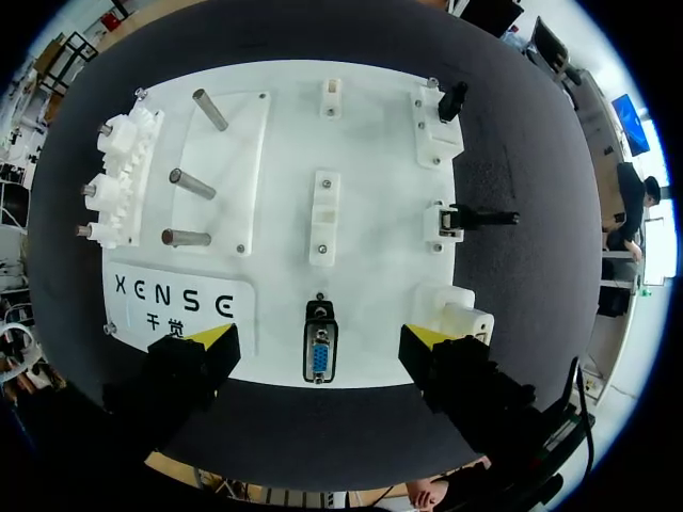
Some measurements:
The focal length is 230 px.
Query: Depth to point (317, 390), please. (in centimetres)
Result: 14.6 centimetres
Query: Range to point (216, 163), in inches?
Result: 5.1 inches
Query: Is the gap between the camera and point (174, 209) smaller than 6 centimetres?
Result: nope
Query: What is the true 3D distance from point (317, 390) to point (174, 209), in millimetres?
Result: 167 millimetres
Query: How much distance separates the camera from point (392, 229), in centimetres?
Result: 14.2 centimetres
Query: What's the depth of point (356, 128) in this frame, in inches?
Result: 5.5 inches
